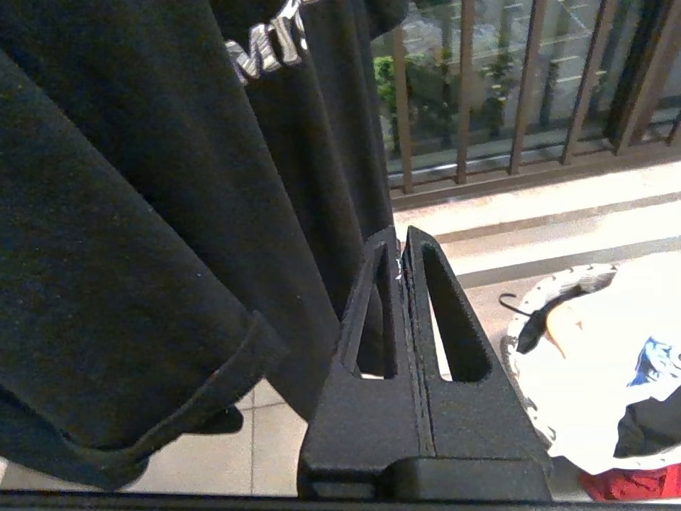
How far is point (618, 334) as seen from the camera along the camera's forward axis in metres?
0.80

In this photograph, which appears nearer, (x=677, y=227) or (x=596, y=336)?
(x=596, y=336)

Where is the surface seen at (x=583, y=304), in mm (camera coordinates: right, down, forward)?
(455, 93, 846)

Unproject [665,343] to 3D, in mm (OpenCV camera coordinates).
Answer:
(562, 152, 772)

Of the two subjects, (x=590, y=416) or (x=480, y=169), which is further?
(x=480, y=169)

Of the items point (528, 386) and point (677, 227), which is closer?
point (528, 386)

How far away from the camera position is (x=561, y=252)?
1.22 meters

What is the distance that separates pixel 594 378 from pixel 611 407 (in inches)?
1.99

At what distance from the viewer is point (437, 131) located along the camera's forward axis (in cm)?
103.6

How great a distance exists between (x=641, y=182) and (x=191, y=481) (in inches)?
50.64

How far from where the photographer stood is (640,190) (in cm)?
106.4

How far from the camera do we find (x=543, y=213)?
42.25 inches

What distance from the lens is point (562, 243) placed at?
119.7 centimetres

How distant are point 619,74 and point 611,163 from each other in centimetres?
21.1

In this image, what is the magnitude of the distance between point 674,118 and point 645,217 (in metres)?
0.24

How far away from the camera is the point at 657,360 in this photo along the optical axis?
2.478 ft

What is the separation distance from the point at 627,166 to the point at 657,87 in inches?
7.67

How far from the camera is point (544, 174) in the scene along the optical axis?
1.09 m

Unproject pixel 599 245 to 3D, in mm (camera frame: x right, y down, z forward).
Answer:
(696, -27, 1213)

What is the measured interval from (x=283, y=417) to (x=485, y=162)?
803 mm

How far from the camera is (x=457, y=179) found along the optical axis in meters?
1.10
